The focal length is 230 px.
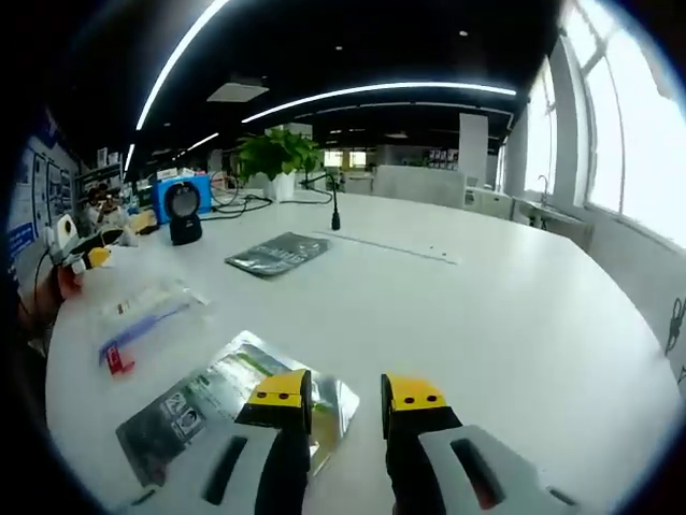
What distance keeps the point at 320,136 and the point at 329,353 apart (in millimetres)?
6248

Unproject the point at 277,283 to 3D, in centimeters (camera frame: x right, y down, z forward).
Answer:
(-8.0, 3.1, 27.2)

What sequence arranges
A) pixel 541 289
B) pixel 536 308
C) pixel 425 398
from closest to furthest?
pixel 425 398
pixel 536 308
pixel 541 289

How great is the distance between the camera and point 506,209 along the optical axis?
2.018 m

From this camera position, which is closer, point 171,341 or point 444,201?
point 171,341

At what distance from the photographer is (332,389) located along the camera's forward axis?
5.32 inches

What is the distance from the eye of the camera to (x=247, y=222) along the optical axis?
0.572 metres

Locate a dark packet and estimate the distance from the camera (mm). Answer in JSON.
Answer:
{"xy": [279, 254], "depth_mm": 346}

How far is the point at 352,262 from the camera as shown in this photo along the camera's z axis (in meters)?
0.330

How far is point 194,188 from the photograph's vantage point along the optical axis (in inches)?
16.38

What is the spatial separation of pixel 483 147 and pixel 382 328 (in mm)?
5473

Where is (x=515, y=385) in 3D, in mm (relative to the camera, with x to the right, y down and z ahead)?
(133, 100, 118)

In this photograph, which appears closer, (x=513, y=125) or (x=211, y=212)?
(x=211, y=212)

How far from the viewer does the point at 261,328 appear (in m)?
0.192

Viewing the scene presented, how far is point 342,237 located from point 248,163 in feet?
2.005

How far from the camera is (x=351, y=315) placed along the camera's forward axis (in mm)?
216

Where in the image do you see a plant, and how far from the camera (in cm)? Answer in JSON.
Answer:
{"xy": [276, 155], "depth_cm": 79.6}

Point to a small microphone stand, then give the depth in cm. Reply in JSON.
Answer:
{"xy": [336, 216], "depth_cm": 46.2}

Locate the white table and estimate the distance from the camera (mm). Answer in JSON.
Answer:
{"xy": [516, 322], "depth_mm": 188}

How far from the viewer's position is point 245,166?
0.801 metres

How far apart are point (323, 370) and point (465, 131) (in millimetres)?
5554

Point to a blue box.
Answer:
[159, 192]
